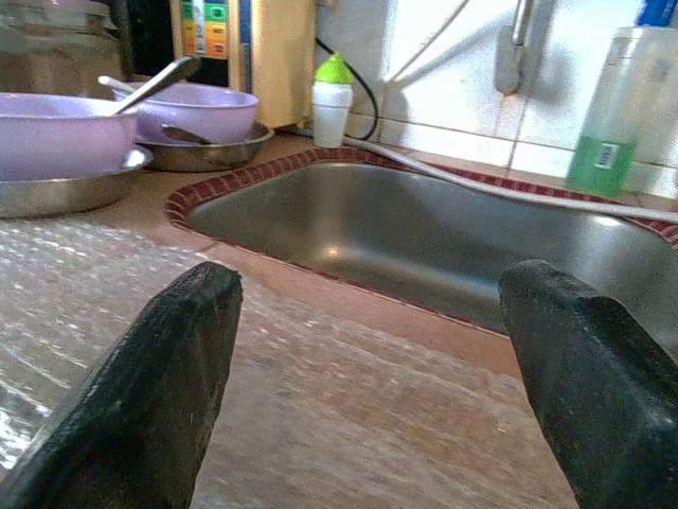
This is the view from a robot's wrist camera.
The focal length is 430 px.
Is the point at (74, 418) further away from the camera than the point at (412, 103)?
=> No.
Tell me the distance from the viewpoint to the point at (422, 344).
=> 7.6 inches.
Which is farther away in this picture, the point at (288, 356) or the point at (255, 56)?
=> The point at (255, 56).
